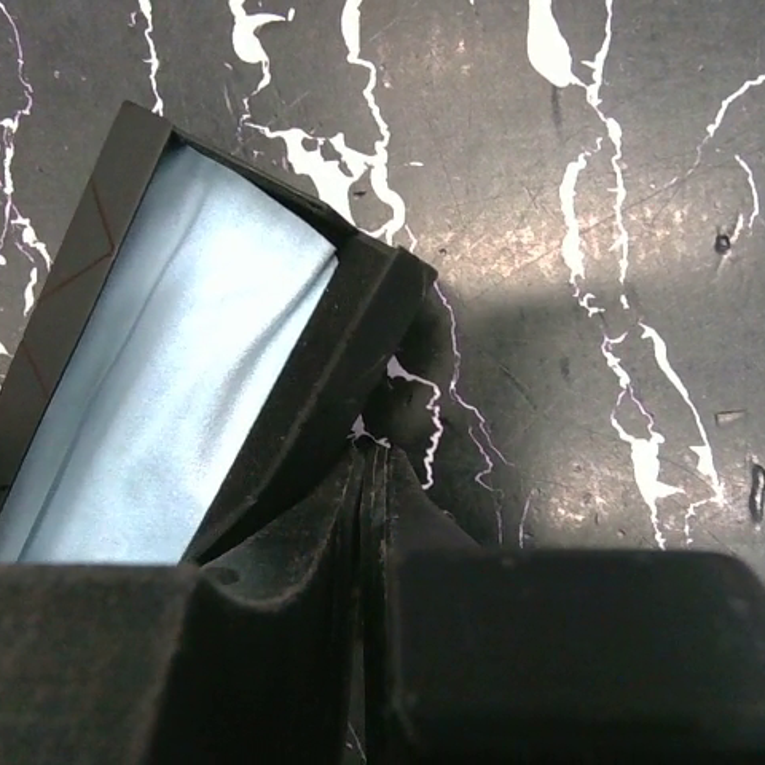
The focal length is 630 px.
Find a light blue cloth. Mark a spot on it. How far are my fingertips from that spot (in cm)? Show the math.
Where the fingertips would meet: pixel (367, 459), depth ≈ 14.9 cm
Light blue cloth: pixel (220, 274), depth ≈ 14.7 cm
Ahead = object depth - fingertip depth = 14.7 - 14.9 = -0.2 cm
Right of the fingertips ≈ -3.4 cm
Down from the fingertips ≈ -4.3 cm
Total distance = √(ahead² + right² + down²) = √((-0.2)² + (-3.4)² + (-4.3)²) = 5.5 cm
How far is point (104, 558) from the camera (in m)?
0.156
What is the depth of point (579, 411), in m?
0.146
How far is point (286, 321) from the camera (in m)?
0.148
